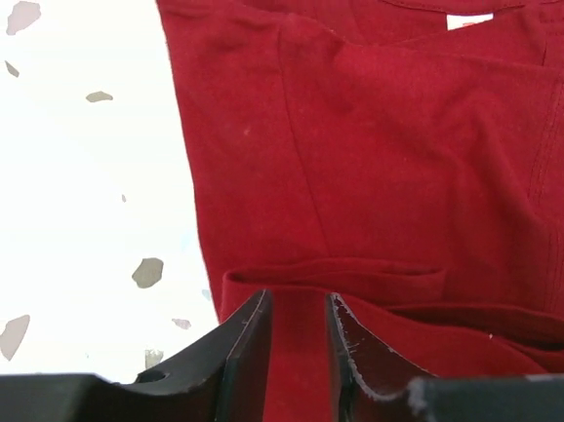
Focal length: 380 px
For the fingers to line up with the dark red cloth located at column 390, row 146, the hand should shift 4.7 cm to the right.
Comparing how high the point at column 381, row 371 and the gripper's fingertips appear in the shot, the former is lower.
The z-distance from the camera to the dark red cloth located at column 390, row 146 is 19.9 cm.
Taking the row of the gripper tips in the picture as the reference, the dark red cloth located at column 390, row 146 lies above it.
